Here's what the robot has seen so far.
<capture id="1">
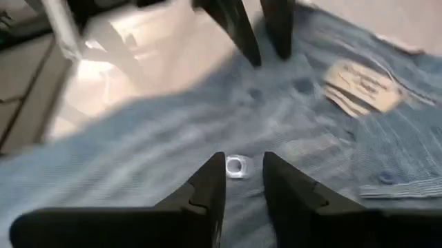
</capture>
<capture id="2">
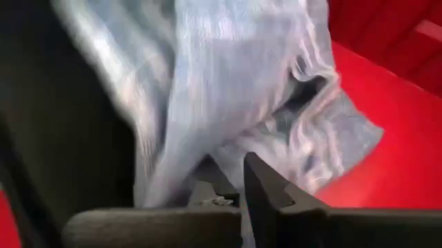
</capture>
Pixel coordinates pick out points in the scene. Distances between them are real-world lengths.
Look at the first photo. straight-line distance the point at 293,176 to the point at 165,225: 5 centimeters
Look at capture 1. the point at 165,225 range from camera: 4 centimeters
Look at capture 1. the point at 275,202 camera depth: 9 centimeters
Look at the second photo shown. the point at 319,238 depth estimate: 4 centimeters
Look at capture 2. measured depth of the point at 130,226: 4 centimeters
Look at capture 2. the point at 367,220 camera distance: 3 centimeters
